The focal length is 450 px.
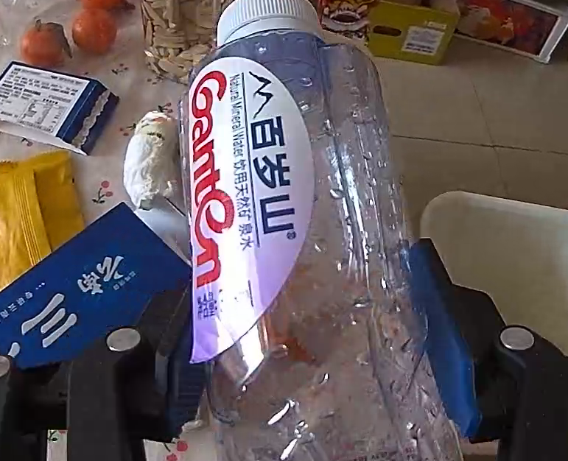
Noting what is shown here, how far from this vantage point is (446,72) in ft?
2.836

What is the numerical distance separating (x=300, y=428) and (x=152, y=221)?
18.3 cm

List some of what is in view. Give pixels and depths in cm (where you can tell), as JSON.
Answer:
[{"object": "crumpled tissue", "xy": [150, 159], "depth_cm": 25.1}, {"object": "empty clear plastic water bottle", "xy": [316, 244]}, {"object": "blue box", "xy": [88, 288], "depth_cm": 20.2}, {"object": "blue-white carton", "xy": [47, 107], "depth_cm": 28.7}, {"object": "yellow wrapper", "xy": [32, 214], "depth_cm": 24.8}]

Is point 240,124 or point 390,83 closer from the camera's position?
point 240,124

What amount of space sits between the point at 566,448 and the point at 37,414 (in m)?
0.089

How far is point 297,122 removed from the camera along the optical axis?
0.095 meters

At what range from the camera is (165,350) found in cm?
8.5

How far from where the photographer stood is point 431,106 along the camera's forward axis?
808 millimetres

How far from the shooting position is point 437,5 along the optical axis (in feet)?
2.878

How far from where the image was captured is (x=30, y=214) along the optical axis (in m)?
0.247

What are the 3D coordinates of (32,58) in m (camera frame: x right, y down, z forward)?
(-0.210, -0.129, 0.312)

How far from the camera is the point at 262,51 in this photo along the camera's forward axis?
0.331 feet

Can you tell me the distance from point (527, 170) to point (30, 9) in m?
0.812

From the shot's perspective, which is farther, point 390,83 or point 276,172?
point 390,83

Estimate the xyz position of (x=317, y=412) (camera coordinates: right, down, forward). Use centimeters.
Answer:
(0.6, 3.6, 8.4)

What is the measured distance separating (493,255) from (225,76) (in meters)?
0.404

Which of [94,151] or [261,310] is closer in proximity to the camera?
[261,310]

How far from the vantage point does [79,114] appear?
0.946ft
